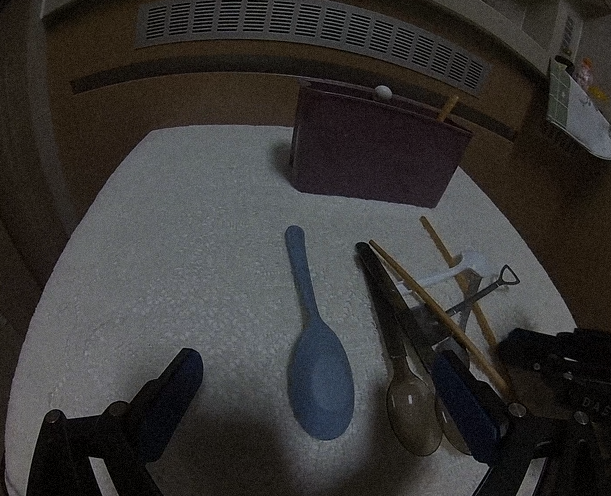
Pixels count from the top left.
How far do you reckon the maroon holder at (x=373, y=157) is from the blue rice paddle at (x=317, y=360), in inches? 7.8 inches
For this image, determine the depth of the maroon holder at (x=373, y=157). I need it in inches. 9.8 inches
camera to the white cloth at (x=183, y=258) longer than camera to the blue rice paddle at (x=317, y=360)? yes
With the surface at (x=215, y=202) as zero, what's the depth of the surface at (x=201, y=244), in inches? -1.6 inches
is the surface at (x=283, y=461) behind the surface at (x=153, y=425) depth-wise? yes
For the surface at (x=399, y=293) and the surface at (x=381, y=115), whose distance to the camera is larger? the surface at (x=381, y=115)
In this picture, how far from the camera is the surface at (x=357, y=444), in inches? 4.4 inches
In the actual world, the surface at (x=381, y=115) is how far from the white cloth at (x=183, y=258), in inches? 8.0 inches
